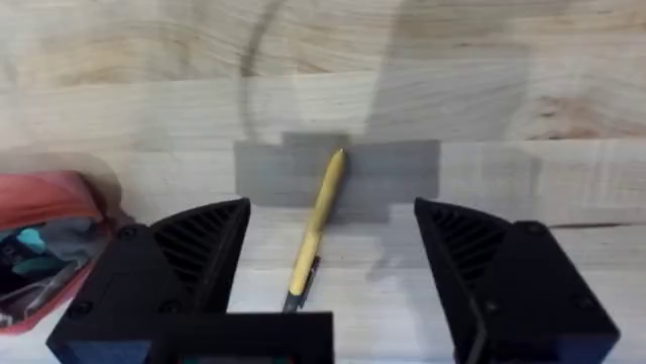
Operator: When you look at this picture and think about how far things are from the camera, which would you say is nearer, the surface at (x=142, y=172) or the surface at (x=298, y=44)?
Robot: The surface at (x=298, y=44)
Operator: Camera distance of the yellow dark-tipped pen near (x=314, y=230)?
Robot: 249 mm
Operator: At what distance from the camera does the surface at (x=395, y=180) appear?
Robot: 239 mm
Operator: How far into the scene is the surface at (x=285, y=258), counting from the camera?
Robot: 269 mm
